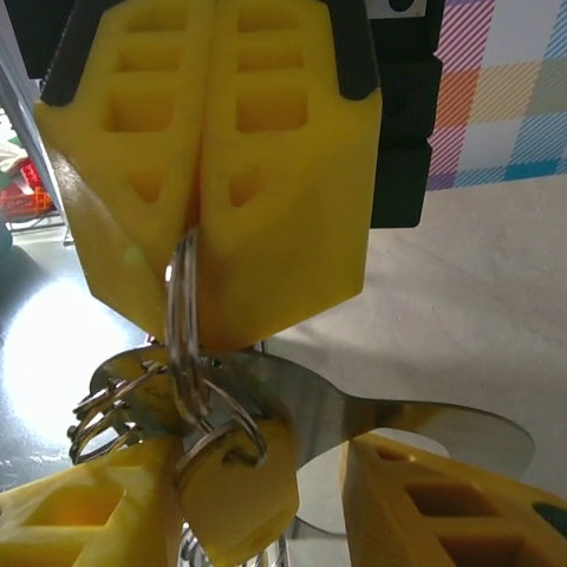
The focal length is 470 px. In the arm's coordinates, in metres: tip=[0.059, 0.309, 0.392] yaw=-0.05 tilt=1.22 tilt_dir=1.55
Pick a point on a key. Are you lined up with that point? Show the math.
Key: at (234, 489)
Spot straight below the gripper: (261, 460)
Error right in the image ≈ -0.005 m
Error up in the image ≈ -0.008 m
Image right, in the arm's axes = (cos(yaw), sin(yaw)) = (cos(-0.05), sin(-0.05)) = (0.999, -0.050)
Image up, in the arm's axes = (-sin(yaw), cos(yaw)) = (0.050, 0.999)
Move = error right × image right + error up × image up = -0.005 × (0.999, -0.050) + (-0.008) × (0.050, 0.999) = (-0.005, -0.008) m
Goal = tip + move = (0.059, 0.309) + (-0.005, -0.008) = (0.054, 0.301) m
Distance to move = √((-0.005)² + (-0.008)²) = 0.009 m
Lined up (within 0.02 m)? 0.009 < 0.02, so yes
